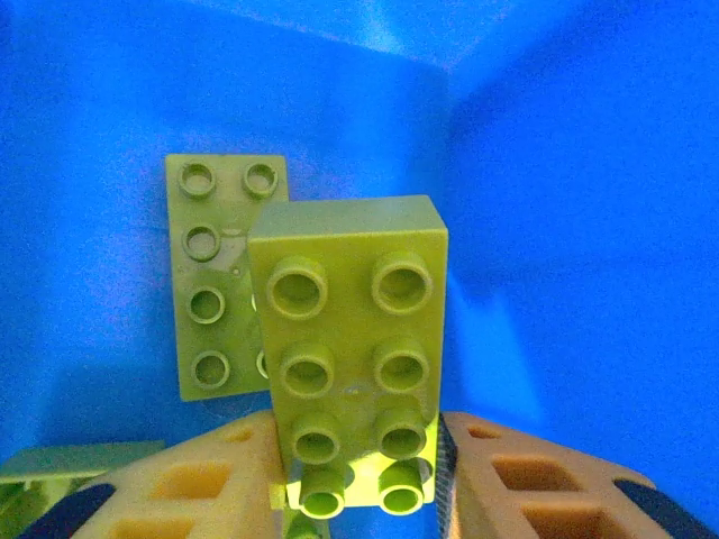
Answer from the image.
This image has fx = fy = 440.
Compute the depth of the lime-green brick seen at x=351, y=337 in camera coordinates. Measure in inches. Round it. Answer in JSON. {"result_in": 3}
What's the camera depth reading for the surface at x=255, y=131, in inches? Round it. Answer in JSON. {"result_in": 5}
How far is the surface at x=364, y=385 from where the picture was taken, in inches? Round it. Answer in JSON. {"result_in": 3}
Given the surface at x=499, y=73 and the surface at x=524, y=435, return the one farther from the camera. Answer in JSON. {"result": "surface at x=499, y=73"}
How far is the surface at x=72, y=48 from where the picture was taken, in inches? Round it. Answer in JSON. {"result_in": 5}
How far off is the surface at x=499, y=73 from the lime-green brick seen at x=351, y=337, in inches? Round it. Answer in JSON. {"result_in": 4}
